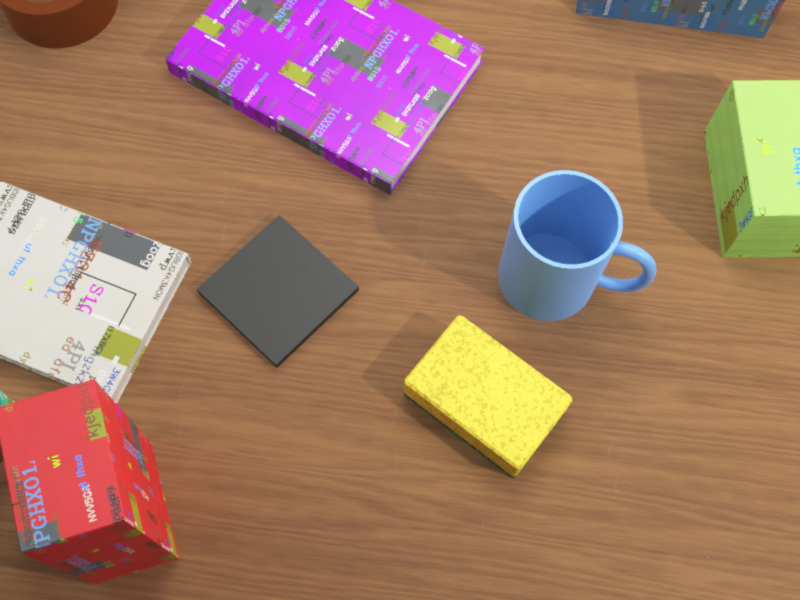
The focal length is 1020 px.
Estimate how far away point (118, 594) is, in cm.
73.1
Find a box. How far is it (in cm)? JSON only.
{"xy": [84, 485], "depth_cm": 59.2}
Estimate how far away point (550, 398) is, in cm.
75.3
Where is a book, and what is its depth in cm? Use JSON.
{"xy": [332, 76], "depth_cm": 86.9}
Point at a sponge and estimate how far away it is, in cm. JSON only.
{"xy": [486, 395], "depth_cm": 75.3}
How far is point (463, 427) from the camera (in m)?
0.74
